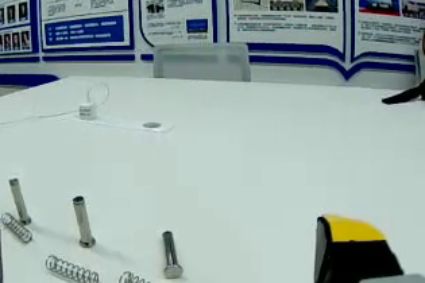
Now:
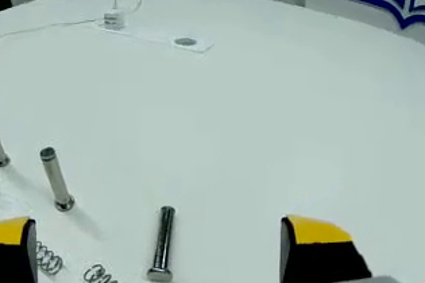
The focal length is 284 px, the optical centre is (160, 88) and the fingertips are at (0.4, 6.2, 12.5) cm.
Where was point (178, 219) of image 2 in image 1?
[176, 240]
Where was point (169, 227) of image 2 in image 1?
[172, 244]
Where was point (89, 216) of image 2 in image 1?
[110, 248]
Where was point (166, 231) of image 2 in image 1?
[171, 244]
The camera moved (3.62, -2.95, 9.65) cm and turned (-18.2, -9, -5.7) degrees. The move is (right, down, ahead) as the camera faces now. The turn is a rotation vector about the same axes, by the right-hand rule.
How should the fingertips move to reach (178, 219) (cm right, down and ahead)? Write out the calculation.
In image 1: (176, 240)
Lens distortion: too large to triangulate
Estimated depth ≈ 20.0 cm
Right of the camera ≈ 1.4 cm
Down from the camera ≈ 10.0 cm
Offset = (right, down, depth) − fingertips = (1.4, 10.0, 20.0) − (0.4, 6.2, 12.5) = (1.0, 3.8, 7.5) cm
Between the fingers? no
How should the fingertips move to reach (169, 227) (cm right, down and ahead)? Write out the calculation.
In image 1: (172, 244)
Lens distortion: too large to triangulate
Estimated depth ≈ 18.2 cm
Right of the camera ≈ 0.6 cm
Down from the camera ≈ 9.7 cm
Offset = (right, down, depth) − fingertips = (0.6, 9.7, 18.2) − (0.4, 6.2, 12.5) = (0.2, 3.5, 5.7) cm
Between the fingers? no
